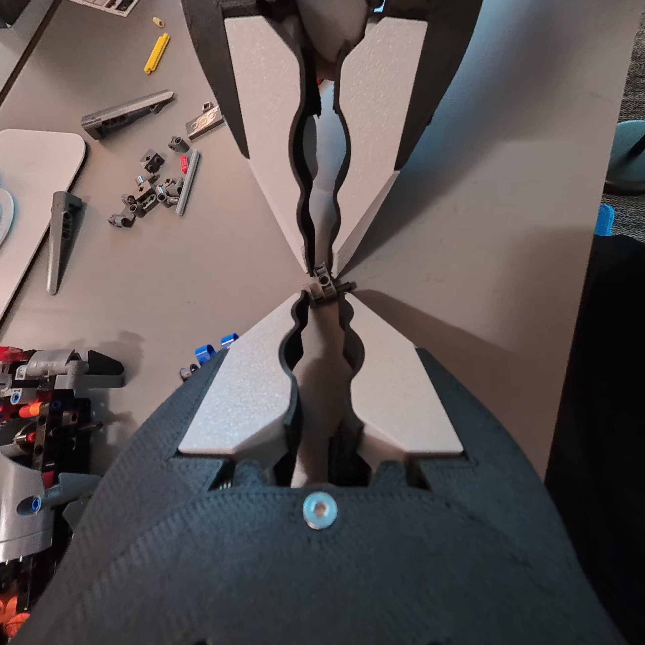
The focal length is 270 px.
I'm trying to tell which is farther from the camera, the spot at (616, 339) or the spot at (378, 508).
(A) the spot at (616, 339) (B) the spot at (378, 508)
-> A
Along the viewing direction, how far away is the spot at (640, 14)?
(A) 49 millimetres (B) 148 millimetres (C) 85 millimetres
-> B
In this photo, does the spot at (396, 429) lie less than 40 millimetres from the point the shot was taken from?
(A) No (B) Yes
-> A
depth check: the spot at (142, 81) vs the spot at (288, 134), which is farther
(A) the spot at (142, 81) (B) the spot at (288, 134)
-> A
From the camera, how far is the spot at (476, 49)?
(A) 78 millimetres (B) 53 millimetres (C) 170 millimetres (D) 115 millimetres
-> C
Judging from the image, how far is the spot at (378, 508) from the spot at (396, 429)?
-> 21 millimetres
